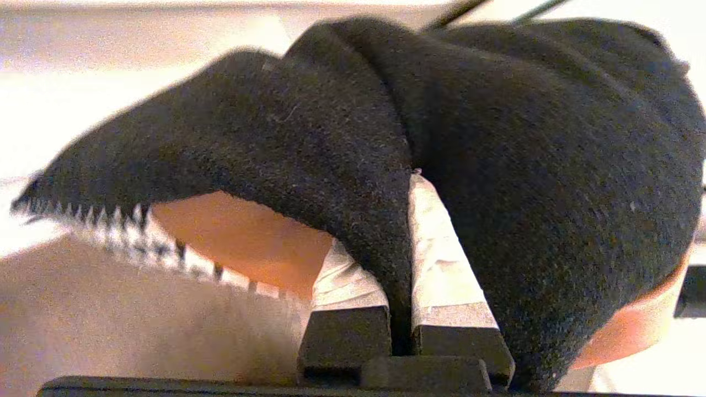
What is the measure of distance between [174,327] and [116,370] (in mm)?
112

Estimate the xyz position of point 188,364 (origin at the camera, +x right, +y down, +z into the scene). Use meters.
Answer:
(-0.323, 0.314, 0.686)

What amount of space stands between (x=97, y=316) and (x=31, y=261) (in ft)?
0.45

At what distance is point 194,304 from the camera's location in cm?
72.2

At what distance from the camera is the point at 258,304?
0.81 meters

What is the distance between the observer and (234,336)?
75.5 cm

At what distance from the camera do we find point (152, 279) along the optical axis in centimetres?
68.4

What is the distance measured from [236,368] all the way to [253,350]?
5.2 centimetres

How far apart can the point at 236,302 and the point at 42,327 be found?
12.77 inches

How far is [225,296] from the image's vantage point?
0.77 meters

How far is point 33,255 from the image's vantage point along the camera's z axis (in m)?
0.59

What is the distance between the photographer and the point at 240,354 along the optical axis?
0.76 m

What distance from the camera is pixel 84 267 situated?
0.62 meters

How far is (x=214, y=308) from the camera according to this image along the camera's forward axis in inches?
29.35

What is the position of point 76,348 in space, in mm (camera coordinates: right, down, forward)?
(-465, 243, 586)

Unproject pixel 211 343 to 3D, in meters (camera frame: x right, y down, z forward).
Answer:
(-0.294, 0.287, 0.723)
